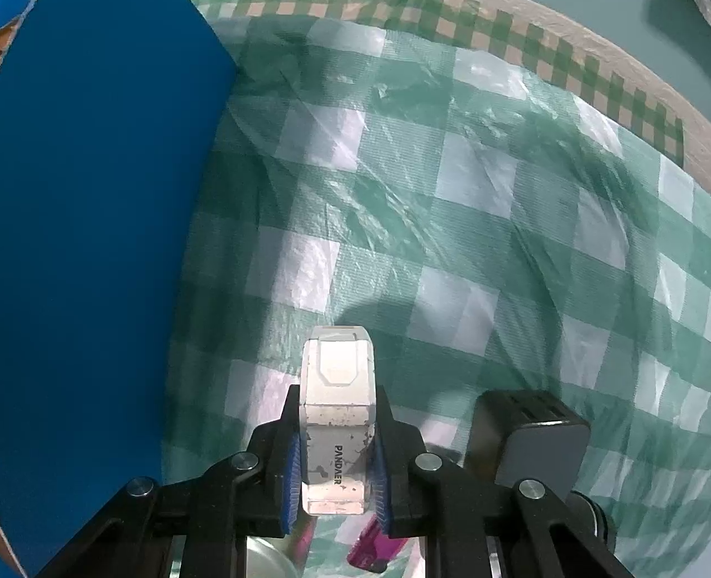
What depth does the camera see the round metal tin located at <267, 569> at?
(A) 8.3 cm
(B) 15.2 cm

A

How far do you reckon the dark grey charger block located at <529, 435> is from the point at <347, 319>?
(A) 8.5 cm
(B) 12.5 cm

A

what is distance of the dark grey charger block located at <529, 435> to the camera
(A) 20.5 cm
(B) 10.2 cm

B

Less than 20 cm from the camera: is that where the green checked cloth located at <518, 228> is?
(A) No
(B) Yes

B

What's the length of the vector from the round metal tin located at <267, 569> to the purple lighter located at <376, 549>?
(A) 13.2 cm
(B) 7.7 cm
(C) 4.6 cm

B

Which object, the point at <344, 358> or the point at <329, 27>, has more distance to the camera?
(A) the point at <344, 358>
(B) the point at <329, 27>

B

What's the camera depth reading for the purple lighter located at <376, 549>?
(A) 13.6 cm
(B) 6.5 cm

A

